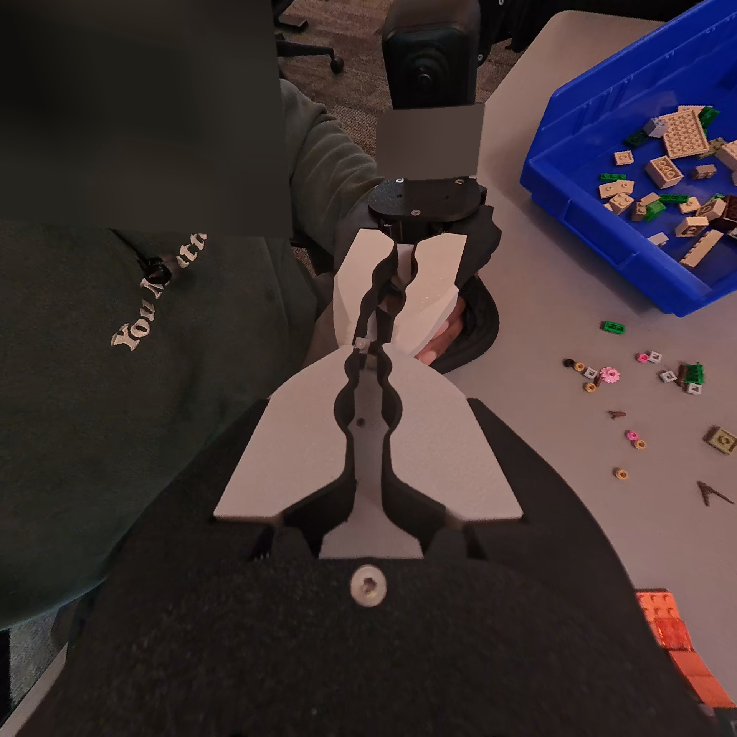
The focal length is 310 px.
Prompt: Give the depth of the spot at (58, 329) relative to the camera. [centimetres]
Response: about 18 cm

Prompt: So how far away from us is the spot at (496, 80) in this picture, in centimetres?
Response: about 138 cm

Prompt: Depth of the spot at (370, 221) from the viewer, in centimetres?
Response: about 20 cm

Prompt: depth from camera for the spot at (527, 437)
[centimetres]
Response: about 27 cm

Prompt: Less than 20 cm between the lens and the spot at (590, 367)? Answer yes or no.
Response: no

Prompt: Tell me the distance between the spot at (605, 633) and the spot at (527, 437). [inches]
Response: about 10 in

